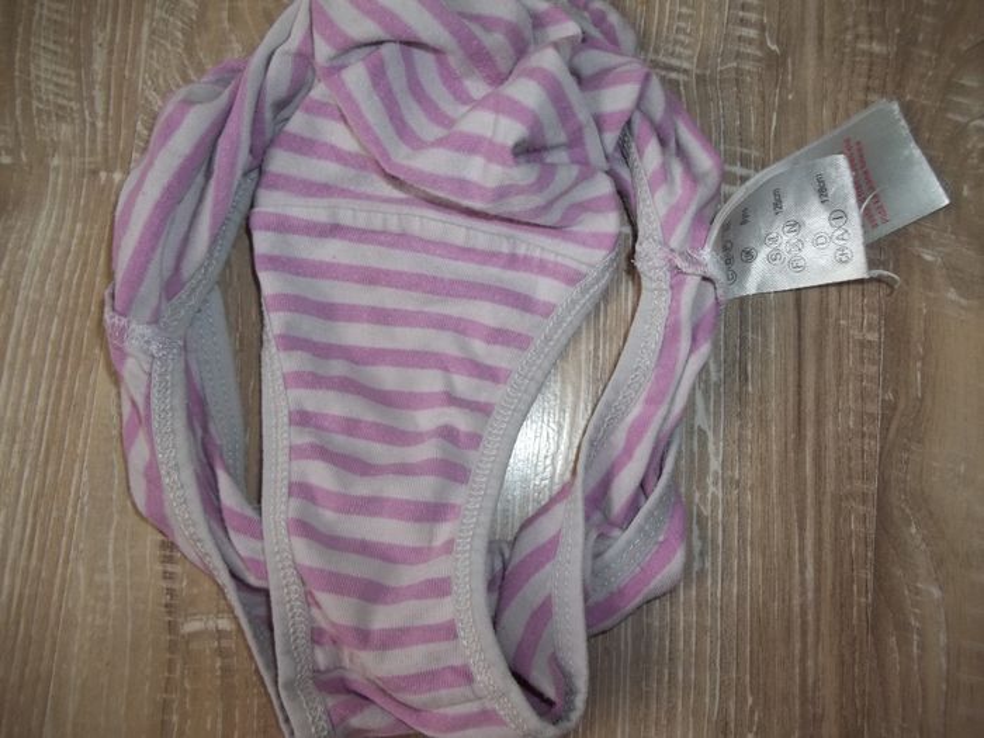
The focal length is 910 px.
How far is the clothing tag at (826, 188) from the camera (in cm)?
26.7
